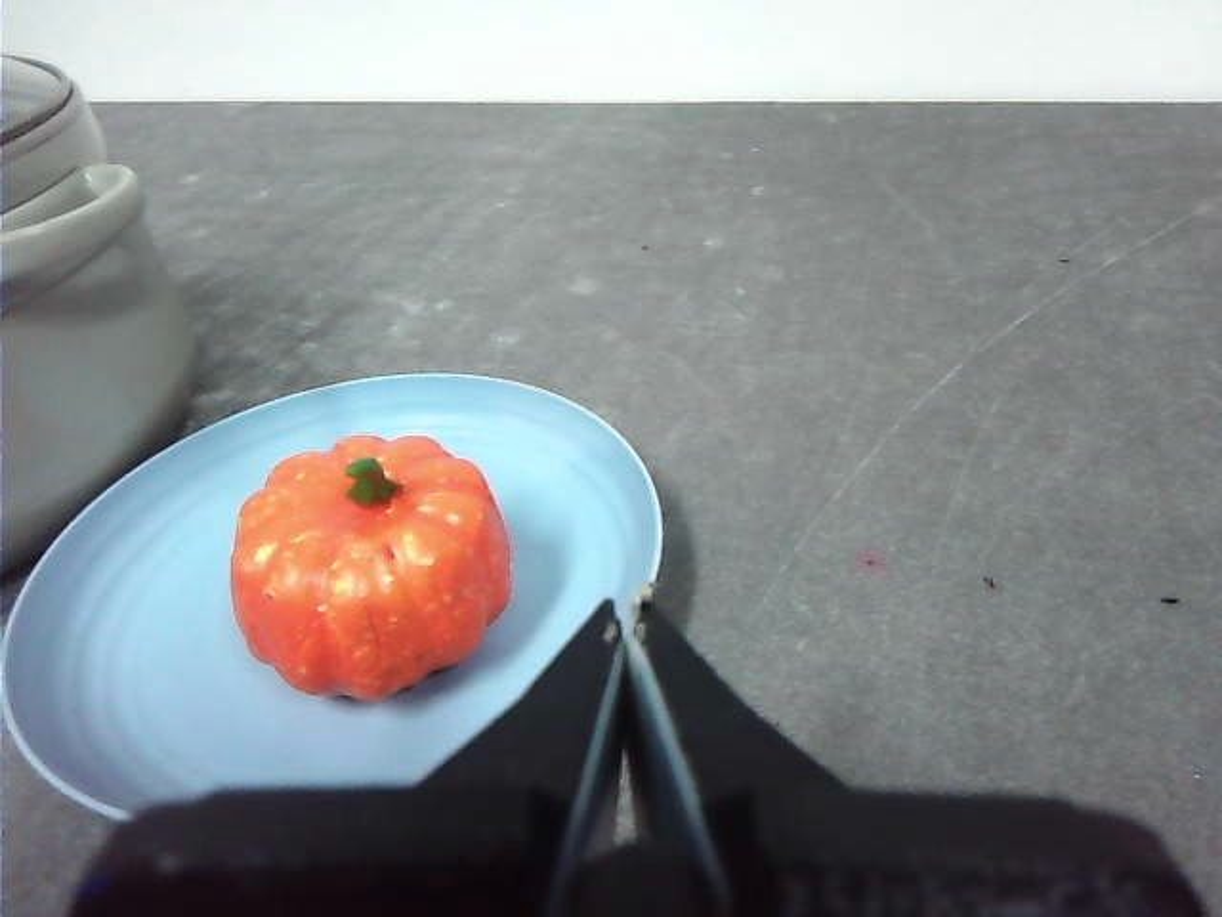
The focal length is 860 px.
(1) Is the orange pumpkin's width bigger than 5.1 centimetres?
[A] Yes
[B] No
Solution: A
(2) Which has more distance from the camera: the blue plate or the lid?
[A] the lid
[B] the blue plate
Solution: A
